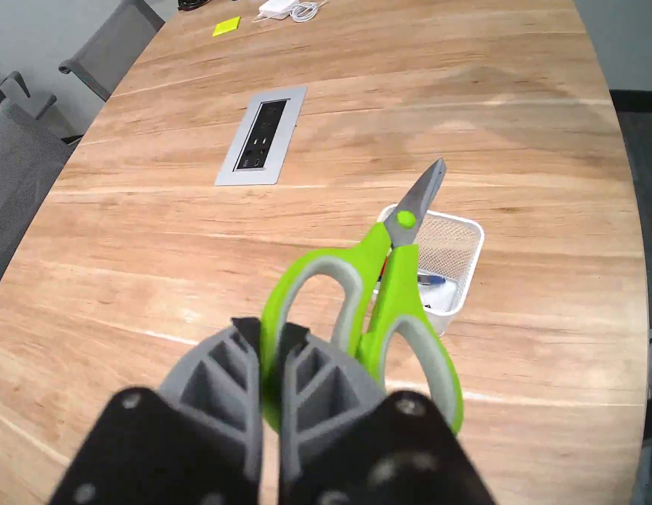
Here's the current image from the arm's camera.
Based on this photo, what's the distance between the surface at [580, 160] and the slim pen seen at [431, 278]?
10.7 inches
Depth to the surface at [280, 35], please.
32.8 inches
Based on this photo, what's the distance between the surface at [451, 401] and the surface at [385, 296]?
1.6 inches
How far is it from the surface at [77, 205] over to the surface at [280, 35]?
24.4 inches
